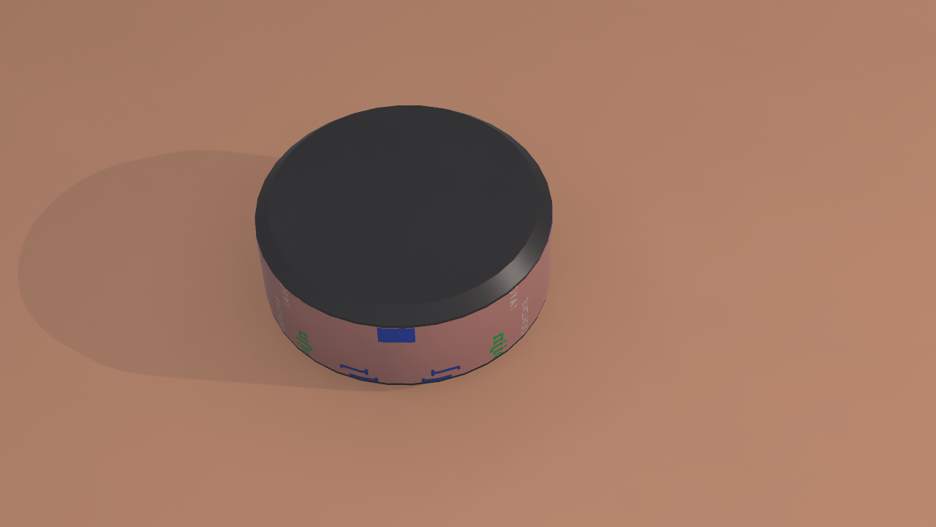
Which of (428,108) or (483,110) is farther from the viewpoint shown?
(483,110)

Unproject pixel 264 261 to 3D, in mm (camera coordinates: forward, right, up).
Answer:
(431, -57, 1)

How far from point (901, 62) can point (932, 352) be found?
12.4cm

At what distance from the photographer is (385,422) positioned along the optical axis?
431mm

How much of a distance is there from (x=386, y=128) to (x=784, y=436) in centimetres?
14.5

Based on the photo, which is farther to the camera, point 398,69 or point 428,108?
point 398,69

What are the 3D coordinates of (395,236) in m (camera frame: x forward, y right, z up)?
(0.429, -0.020, 0.007)

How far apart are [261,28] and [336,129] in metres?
0.099

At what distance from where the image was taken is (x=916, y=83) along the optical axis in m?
0.517

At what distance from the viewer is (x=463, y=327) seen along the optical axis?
419mm

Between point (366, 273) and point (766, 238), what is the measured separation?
131mm

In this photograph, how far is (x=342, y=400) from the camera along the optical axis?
17.15 inches

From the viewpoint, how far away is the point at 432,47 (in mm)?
531

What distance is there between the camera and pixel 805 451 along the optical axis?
1.387 feet

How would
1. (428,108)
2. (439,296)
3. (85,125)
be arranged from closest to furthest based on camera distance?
(439,296), (428,108), (85,125)

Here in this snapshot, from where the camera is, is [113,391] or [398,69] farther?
[398,69]

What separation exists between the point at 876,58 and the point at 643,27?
0.262 ft

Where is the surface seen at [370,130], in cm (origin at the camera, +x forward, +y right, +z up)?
(45.6, -2.9, 3.9)

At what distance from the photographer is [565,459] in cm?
42.2

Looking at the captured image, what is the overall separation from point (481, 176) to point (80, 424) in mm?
133

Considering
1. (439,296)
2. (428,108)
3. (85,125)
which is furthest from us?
(85,125)

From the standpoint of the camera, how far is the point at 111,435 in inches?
16.89

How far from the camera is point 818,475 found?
0.418 metres
